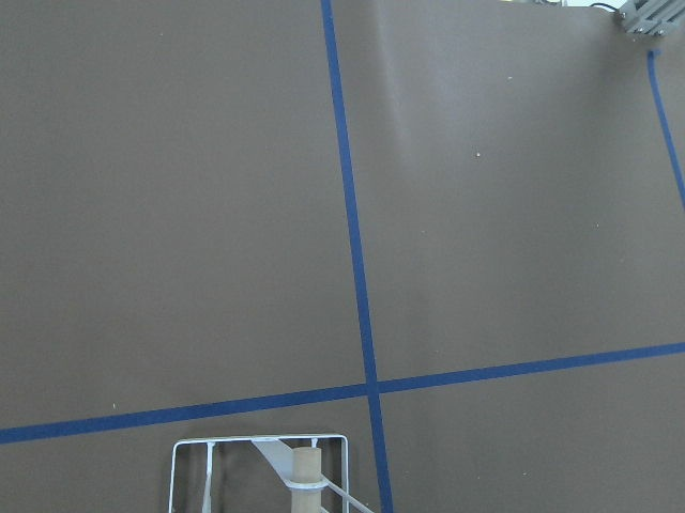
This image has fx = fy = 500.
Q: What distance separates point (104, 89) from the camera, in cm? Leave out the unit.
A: 42.3
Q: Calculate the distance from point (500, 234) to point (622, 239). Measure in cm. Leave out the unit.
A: 14.7
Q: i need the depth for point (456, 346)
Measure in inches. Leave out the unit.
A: 17.8
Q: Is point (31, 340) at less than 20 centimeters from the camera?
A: nope
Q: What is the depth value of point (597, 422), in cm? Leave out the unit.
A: 47.1
